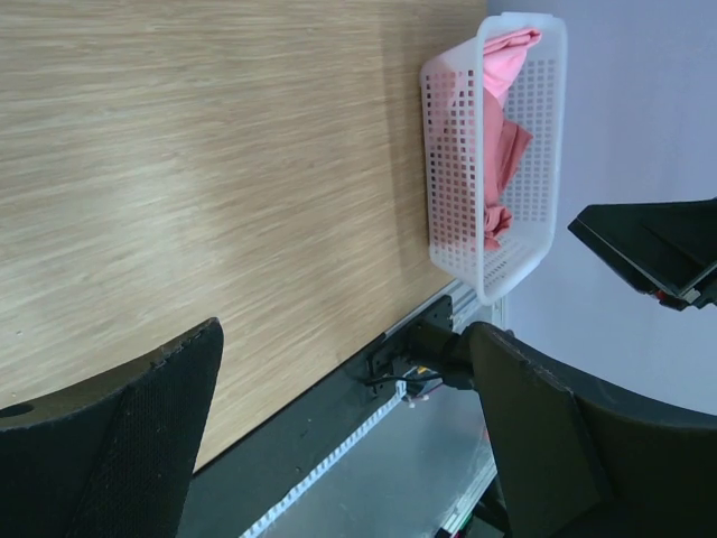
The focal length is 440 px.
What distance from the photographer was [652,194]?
0.642 m

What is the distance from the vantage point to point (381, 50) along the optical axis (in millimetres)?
494

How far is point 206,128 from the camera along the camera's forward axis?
0.361 meters

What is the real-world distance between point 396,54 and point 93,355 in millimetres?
442

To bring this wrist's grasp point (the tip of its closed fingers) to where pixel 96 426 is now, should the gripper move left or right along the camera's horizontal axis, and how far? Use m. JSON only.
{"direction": "left", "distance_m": 0.041}

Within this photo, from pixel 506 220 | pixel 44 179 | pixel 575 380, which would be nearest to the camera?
pixel 575 380

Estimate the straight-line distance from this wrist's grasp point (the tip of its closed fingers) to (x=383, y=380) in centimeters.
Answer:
47.1

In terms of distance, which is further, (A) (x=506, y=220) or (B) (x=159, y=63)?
(A) (x=506, y=220)

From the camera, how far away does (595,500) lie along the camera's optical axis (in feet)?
0.241

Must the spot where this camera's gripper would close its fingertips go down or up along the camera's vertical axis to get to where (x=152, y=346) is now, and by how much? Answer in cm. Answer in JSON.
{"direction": "down", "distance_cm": 4.4}

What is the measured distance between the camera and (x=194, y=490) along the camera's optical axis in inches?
16.44

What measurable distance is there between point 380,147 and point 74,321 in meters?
0.362

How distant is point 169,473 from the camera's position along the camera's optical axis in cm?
10.3

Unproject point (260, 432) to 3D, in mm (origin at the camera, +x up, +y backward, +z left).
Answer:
(-171, -468, 106)

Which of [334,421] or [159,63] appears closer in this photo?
[159,63]

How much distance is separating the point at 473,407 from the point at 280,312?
56.3cm

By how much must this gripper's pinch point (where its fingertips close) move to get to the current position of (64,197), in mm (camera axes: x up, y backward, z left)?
(68, -145, 197)

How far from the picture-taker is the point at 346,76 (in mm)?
463

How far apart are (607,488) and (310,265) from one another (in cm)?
42.1

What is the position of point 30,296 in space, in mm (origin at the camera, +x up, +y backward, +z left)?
(-17, -291, 220)

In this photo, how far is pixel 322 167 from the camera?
46.4 centimetres

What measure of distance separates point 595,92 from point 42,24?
66.3 centimetres

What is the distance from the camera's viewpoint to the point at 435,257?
0.632m

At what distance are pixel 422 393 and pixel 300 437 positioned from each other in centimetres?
25.4

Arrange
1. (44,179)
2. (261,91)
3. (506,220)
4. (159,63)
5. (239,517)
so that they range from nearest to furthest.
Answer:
1. (44,179)
2. (159,63)
3. (261,91)
4. (239,517)
5. (506,220)

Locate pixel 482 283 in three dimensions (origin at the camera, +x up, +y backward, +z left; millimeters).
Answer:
(-15, -566, -158)

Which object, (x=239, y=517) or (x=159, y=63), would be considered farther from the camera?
(x=239, y=517)
